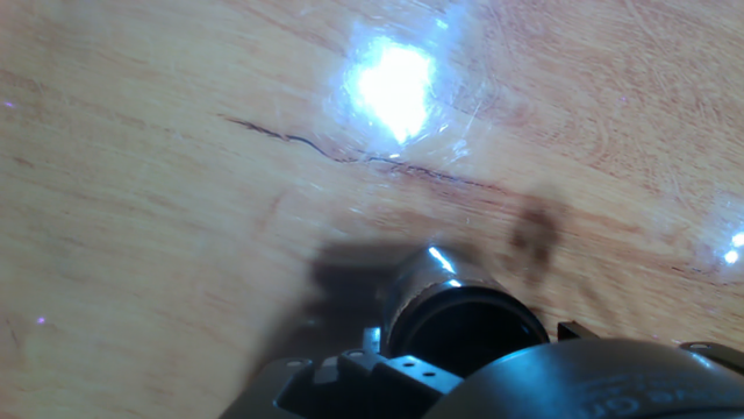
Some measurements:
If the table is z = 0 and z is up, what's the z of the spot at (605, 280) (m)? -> 0.000
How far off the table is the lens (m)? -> 0.311
